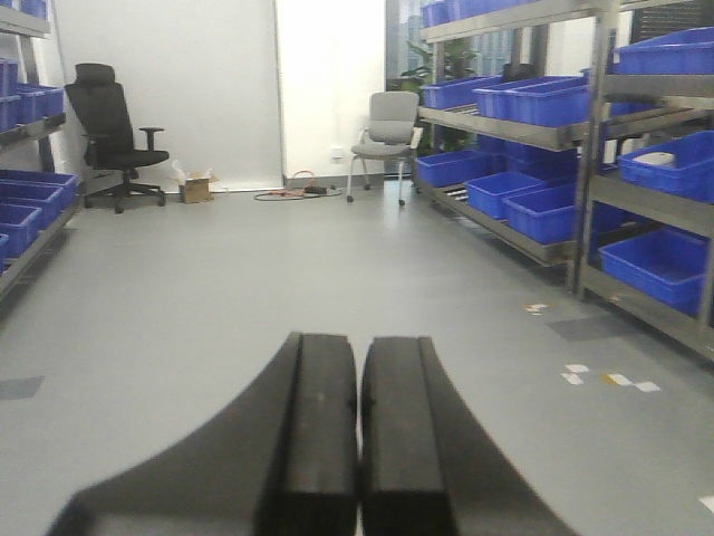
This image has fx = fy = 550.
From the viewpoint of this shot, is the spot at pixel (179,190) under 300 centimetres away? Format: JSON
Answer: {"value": false}
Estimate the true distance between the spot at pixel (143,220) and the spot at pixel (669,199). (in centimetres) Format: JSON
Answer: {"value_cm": 322}
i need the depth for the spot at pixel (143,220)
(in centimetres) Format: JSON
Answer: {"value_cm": 391}
